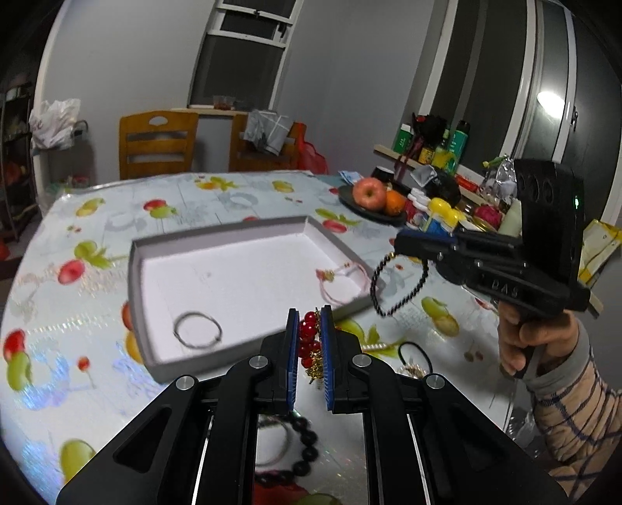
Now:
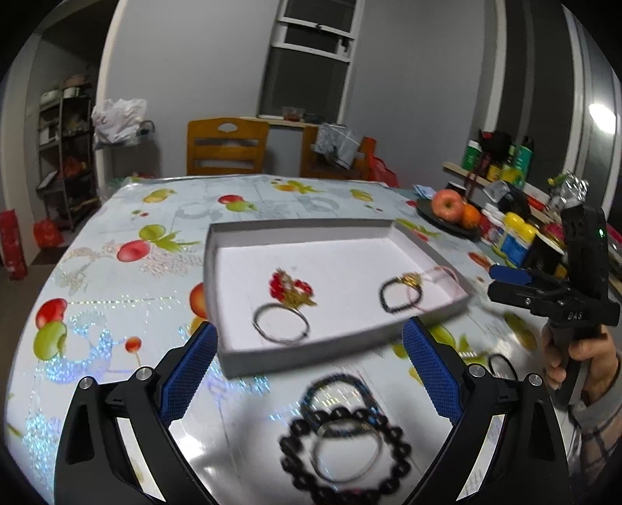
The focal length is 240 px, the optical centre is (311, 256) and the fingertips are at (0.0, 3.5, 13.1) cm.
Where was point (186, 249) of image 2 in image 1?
[115, 265]
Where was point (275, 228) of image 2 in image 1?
[192, 236]
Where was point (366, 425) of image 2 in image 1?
[272, 417]
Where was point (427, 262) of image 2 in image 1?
[339, 256]
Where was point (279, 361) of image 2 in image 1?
[195, 366]
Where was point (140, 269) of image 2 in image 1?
[79, 290]
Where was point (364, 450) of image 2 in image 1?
[275, 438]
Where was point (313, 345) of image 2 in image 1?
[224, 350]
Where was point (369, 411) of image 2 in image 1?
[275, 405]
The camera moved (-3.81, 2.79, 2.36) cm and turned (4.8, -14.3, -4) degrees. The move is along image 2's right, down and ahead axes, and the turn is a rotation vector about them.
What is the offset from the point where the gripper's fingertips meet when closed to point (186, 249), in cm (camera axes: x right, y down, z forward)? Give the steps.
In image 1: (115, 265)
Lens distortion: too large to triangulate
Depth ~ 28.6 cm
Right of the camera ~ -16.6 cm
Down from the camera ~ -0.9 cm
From the fingertips = (right, down, depth) - fingertips = (-16.6, -0.9, 28.6) - (0.0, 3.5, 13.1) = (-16.6, -4.4, 15.5) cm
Between the fingers? no
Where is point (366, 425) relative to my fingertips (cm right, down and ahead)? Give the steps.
In image 1: (272, 417)
Lens distortion: too large to triangulate
Depth ~ 13.1 cm
Right of the camera ~ 3.8 cm
Down from the camera ~ 11.5 cm
From the fingertips = (right, down, depth) - fingertips = (3.8, 11.5, 13.1) - (0.0, 3.5, 13.1) = (3.8, 8.0, 0.0) cm
Between the fingers? no
